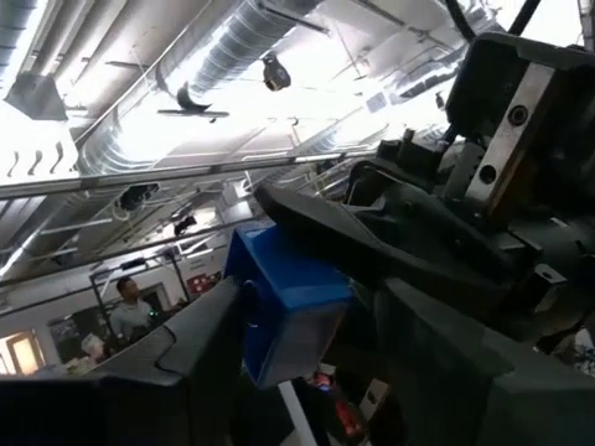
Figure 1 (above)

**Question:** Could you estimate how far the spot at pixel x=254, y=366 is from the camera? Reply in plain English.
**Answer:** The estimated depth of the spot at pixel x=254, y=366 from the camera is 0.101 m.

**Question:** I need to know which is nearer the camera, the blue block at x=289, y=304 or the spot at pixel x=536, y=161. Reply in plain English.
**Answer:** Checking the blue block at x=289, y=304 against the spot at pixel x=536, y=161, the one with less depth is the blue block at x=289, y=304.

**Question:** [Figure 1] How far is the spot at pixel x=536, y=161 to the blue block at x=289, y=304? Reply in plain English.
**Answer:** The distance separating the spot at pixel x=536, y=161 and the blue block at x=289, y=304 is roughly 0.101 m.

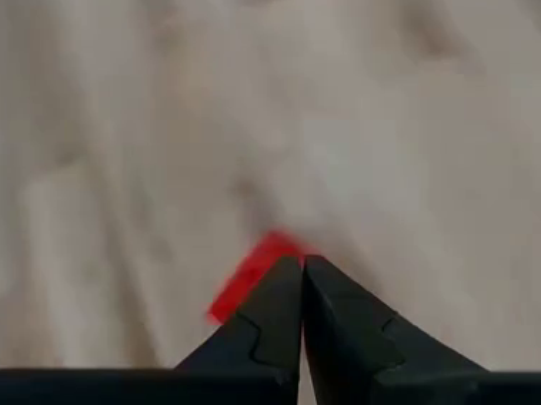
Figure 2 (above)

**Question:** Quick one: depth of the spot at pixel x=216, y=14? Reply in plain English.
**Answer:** The camera's distance to the spot at pixel x=216, y=14 comes out to 0.238 m.

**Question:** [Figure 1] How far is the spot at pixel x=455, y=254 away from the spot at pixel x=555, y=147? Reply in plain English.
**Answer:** The segment joining the spot at pixel x=455, y=254 and the spot at pixel x=555, y=147 has a length of 0.047 m.

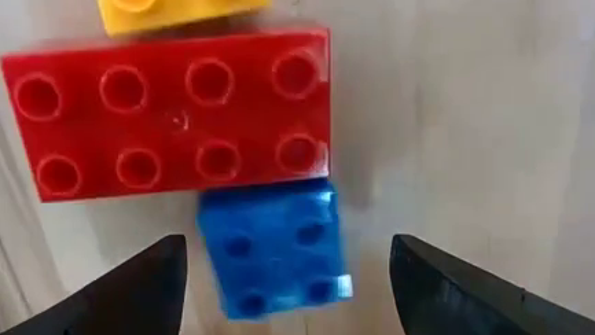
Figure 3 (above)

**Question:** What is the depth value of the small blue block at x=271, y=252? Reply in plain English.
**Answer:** The distance from the camera to the small blue block at x=271, y=252 is 0.098 m.

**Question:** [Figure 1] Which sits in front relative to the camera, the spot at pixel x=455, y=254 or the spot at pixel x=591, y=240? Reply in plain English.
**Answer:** Of the spot at pixel x=455, y=254 and the spot at pixel x=591, y=240, nearest the camera position is the spot at pixel x=455, y=254.

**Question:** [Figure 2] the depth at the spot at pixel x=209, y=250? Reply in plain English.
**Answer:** Seen from the camera, the spot at pixel x=209, y=250 lies at a depth of 0.209 m.

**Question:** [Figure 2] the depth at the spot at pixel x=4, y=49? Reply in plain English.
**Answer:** Measured from the camera, the spot at pixel x=4, y=49 is 0.250 m away.

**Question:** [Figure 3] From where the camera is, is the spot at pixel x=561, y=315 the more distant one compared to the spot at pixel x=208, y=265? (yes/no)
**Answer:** no

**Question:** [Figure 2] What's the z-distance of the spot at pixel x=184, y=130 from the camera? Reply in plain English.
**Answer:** Measured from the camera, the spot at pixel x=184, y=130 is 0.225 m away.

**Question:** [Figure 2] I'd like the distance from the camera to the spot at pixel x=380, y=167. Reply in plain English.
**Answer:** In camera coordinates, the spot at pixel x=380, y=167 has a depth of 0.209 m.

